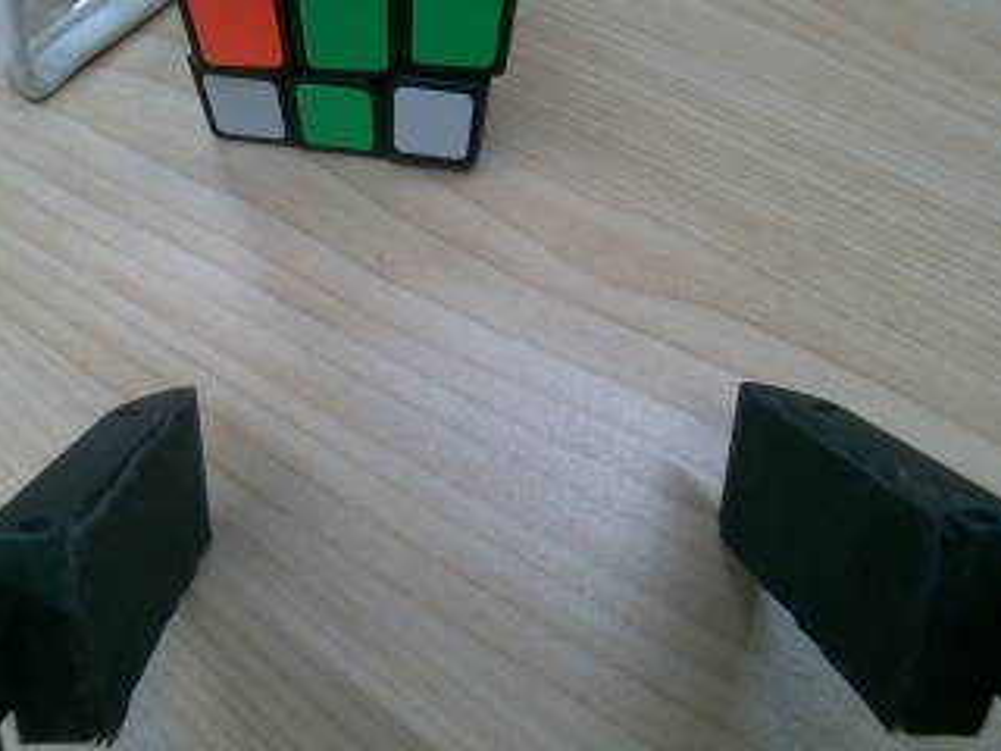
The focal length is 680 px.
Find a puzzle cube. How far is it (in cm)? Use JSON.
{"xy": [355, 76], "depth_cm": 12.2}
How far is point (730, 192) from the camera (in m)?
0.135
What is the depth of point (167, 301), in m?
0.122
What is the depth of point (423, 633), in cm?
9.5
